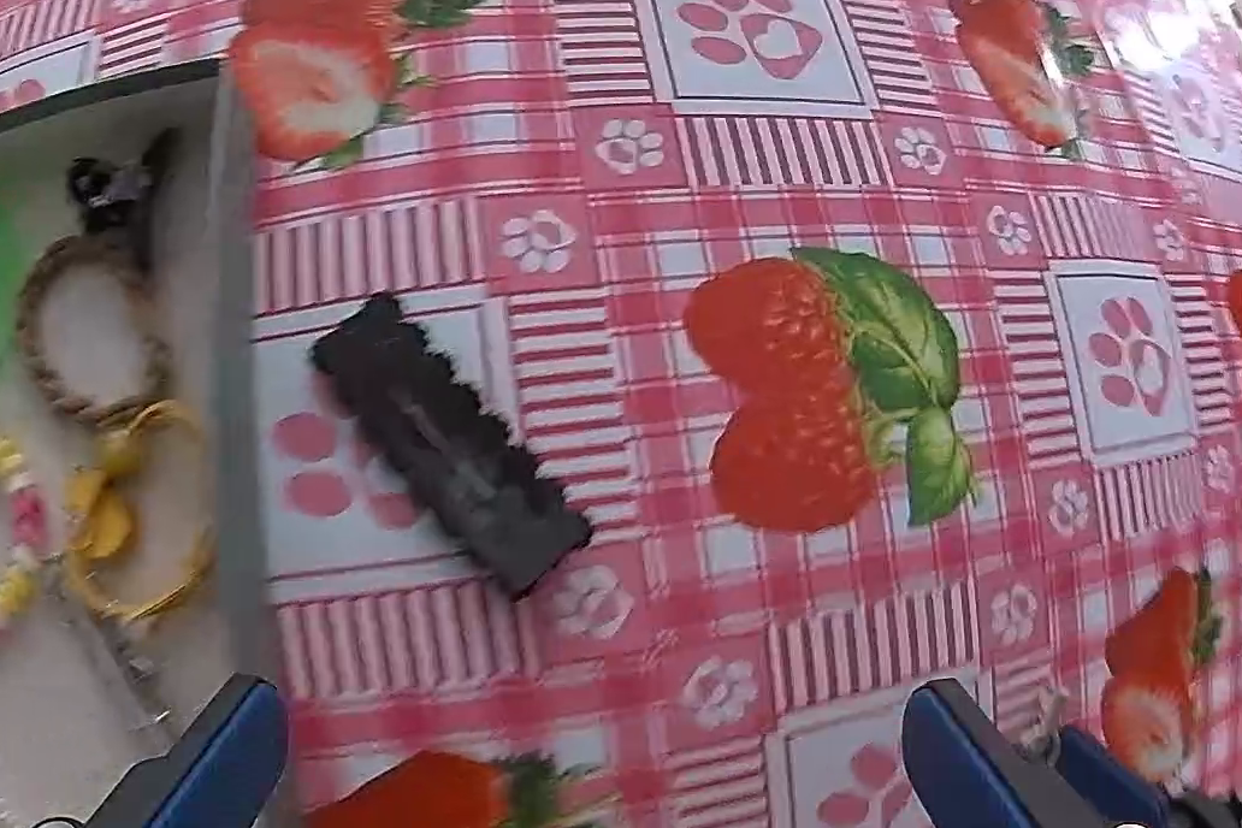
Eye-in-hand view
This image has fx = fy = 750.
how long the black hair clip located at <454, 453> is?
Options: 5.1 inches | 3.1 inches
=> 3.1 inches
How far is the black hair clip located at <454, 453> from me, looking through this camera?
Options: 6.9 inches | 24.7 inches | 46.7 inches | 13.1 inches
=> 6.9 inches
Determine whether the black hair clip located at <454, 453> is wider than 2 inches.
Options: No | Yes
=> No
